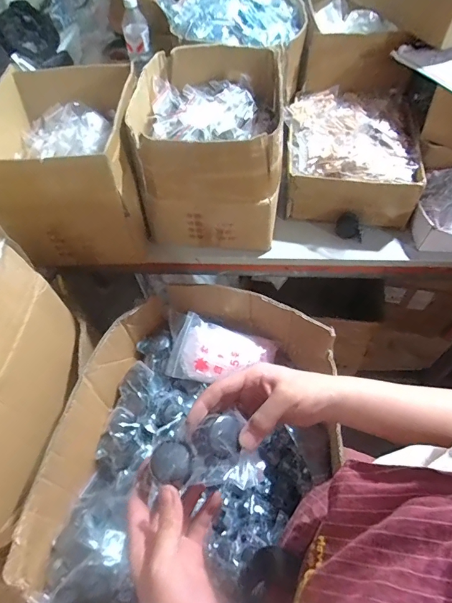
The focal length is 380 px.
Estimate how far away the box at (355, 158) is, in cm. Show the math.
Opposite edges: (335, 86), (335, 222)
Physical size ≈ 29.3 cm
Apparent size = 222 - 86 = 136 px
Depth = focal length * physical size / apparent size = 380 * 29.3 / 136 = 81.9 cm
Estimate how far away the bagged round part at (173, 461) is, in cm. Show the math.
Opposite edges: (179, 441), (179, 489)
Physical size ≈ 5.0 cm
Apparent size = 489 - 441 = 48 px
Depth = focal length * physical size / apparent size = 380 * 5.0 / 48 = 39.6 cm
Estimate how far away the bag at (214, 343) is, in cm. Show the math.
Opposite edges: (178, 328), (272, 362)
Physical size ≈ 20.6 cm
Apparent size = sqrt((272 - 178)^2 + (362 - 328)^2) = 100 px
Depth = focal length * physical size / apparent size = 380 * 20.6 / 100 = 78.3 cm
